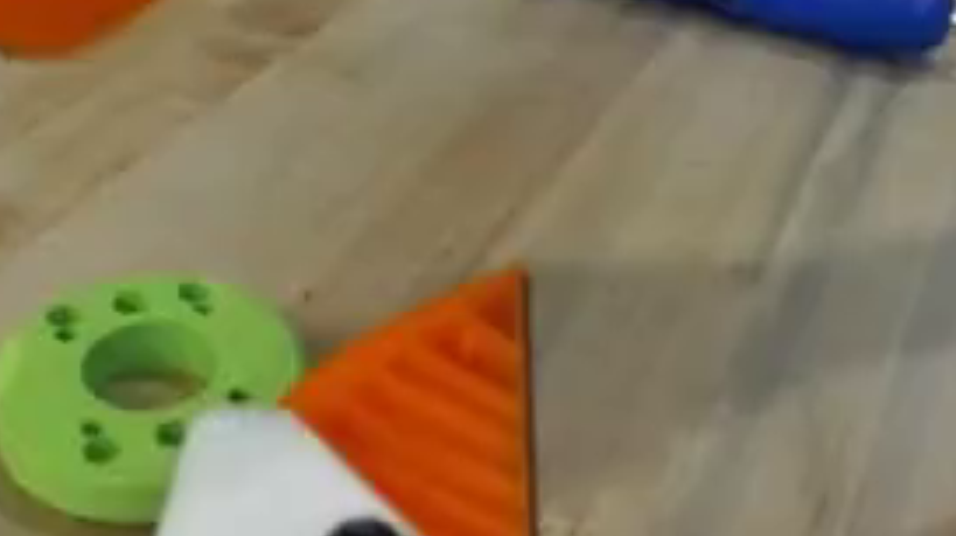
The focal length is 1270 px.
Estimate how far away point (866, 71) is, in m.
0.607
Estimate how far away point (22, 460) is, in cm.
33.8
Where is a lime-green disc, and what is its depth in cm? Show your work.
Location: (148, 348)
Edges: (23, 484), (231, 287)
Size in the image = √((231 - 23)² + (484 - 287)²) = 286 px
Physical size ≈ 8.7 cm
Distance = focal length × physical size / size in the image = 1270 × 8.7 / 286 = 38.6 cm
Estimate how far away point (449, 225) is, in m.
0.471
